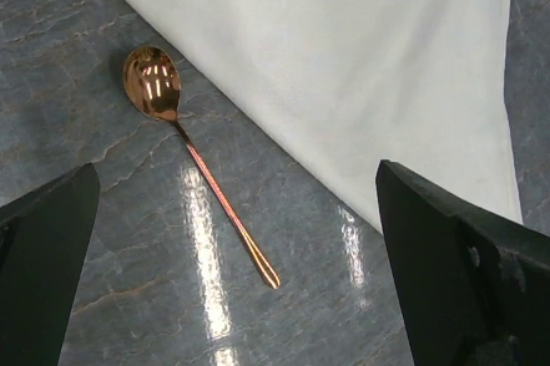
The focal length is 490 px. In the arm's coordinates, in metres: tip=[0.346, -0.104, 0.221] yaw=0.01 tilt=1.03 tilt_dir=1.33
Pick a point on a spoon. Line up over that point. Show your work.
Spoon: pixel (152, 86)
Where the gripper would land: (126, 169)
Gap right in the picture ≈ 0.012 m
Gap up in the picture ≈ 0.056 m
Picture right, in the arm's axes = (cos(yaw), sin(yaw)) = (cos(0.01), sin(0.01)) = (1.000, 0.010)
Picture up, in the arm's axes = (-sin(yaw), cos(yaw)) = (-0.010, 1.000)
Move = gap right * picture right + gap up * picture up = 0.012 * (1.000, 0.010) + 0.056 * (-0.010, 1.000) = (0.011, 0.056) m
New position = tip + move = (0.346, -0.104) + (0.011, 0.056) = (0.357, -0.048) m
Length of the move = sqrt(0.011^2 + 0.056^2) = 0.057 m
Lined up before moving (within 0.02 m)? 0.057 >= 0.02, so no
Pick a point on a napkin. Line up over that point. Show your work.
Napkin: pixel (338, 3)
Where the gripper would land: (126, 169)
Gap right in the picture ≈ 0.176 m
Gap up in the picture ≈ 0.140 m
Picture right, in the arm's axes = (cos(yaw), sin(yaw)) = (cos(0.01), sin(0.01)) = (1.000, 0.010)
Picture up, in the arm's axes = (-sin(yaw), cos(yaw)) = (-0.010, 1.000)
Move = gap right * picture right + gap up * picture up = 0.176 * (1.000, 0.010) + 0.140 * (-0.010, 1.000) = (0.175, 0.142) m
New position = tip + move = (0.346, -0.104) + (0.175, 0.142) = (0.521, 0.038) m
Length of the move = sqrt(0.175^2 + 0.142^2) = 0.225 m
Lined up before moving (within 0.02 m)? 0.225 >= 0.02, so no
